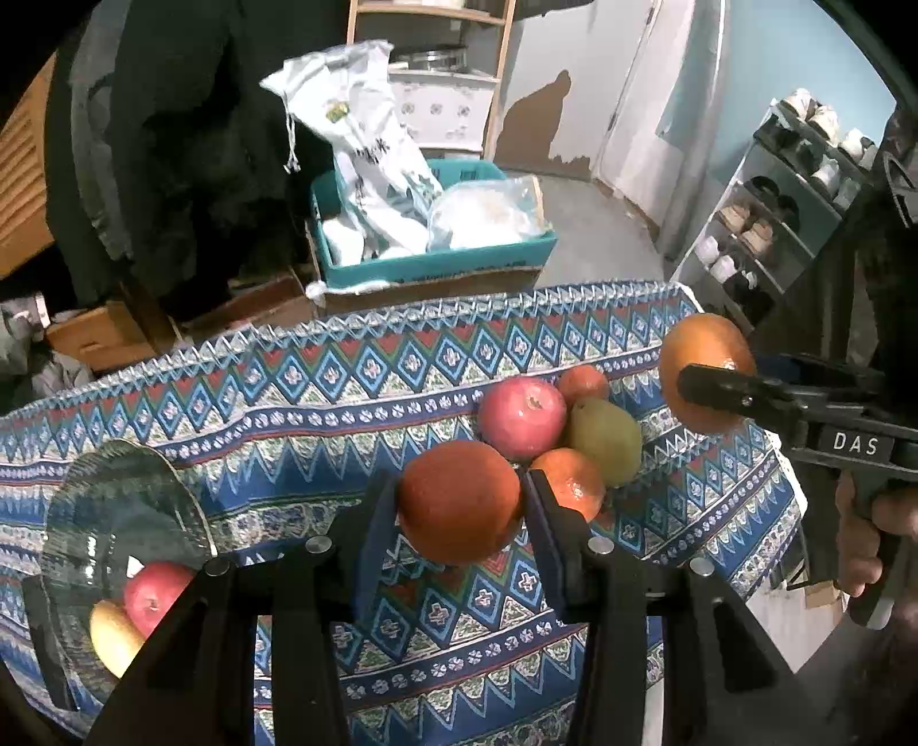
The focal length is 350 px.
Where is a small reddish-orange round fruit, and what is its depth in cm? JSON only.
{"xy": [460, 503], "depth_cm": 10.5}
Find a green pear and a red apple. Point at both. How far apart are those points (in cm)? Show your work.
Green pear: at (603, 431), depth ≈ 26.2 cm
Red apple: at (521, 412), depth ≈ 25.6 cm
Gap across the image ≈ 7.1 cm
Depth gap = 26.2 − 25.6 = 0.6 cm
Straight-line distance = √(gap across the image² + depth gap²) = √(7.1² + 0.6²) = 7.1 cm
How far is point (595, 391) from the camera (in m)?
0.301
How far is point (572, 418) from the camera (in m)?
0.278
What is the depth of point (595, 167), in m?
1.509
